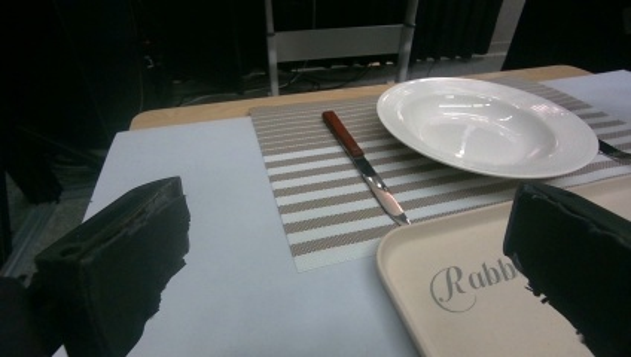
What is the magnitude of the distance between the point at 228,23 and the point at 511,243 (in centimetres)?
164.2

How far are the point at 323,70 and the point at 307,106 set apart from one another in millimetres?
1928

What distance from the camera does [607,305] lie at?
2.41 inches

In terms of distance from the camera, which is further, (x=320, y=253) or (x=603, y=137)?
(x=603, y=137)

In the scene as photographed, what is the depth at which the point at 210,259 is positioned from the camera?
0.775 feet

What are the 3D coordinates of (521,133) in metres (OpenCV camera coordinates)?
(0.231, -0.052, 0.361)

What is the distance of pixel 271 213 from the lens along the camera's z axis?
27.4 centimetres

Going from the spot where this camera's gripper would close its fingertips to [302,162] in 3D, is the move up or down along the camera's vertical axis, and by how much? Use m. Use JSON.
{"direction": "up", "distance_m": 0.024}

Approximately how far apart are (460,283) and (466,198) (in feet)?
0.315

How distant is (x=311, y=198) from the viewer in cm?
28.8

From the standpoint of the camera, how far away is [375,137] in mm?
369

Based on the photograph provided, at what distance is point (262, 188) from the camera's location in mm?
300

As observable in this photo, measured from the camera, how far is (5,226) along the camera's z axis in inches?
38.52

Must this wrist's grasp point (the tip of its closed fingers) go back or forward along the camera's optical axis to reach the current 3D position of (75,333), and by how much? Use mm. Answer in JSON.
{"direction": "back", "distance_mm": 57}

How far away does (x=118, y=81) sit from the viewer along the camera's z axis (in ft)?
4.002

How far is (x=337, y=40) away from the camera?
1.680 meters

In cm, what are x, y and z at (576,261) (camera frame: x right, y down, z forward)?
(5.5, 1.7, 6.7)

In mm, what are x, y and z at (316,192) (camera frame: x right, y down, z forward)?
(0, 12, 296)

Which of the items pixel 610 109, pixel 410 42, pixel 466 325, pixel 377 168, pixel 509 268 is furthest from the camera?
pixel 410 42

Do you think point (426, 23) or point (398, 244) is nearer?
point (398, 244)

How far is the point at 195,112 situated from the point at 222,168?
18.0 cm

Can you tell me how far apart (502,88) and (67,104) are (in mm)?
1343

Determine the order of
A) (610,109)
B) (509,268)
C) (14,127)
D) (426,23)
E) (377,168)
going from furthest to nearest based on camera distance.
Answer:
(426,23)
(14,127)
(610,109)
(377,168)
(509,268)

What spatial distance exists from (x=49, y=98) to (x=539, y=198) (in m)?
1.453

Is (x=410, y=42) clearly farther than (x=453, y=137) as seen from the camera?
Yes

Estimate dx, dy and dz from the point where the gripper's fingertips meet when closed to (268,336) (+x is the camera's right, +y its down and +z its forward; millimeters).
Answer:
(-38, 87, 79)

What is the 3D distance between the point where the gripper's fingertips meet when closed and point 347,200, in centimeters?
17.5
